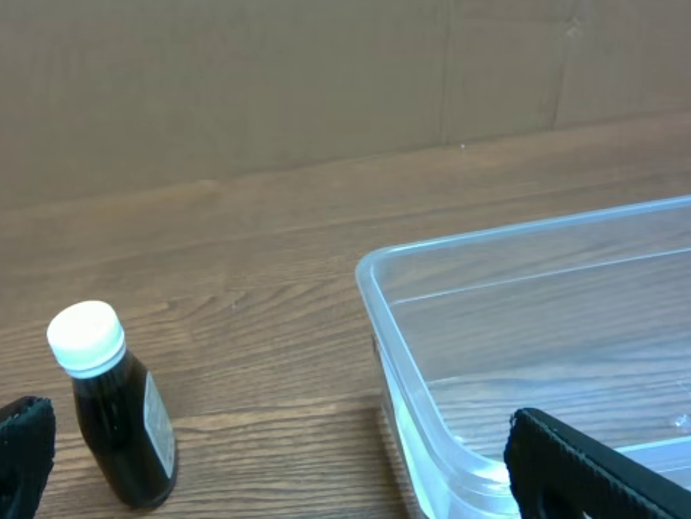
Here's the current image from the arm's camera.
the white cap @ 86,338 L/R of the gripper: left
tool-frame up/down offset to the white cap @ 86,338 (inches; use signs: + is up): -1.8
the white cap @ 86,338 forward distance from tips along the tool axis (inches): 3.7
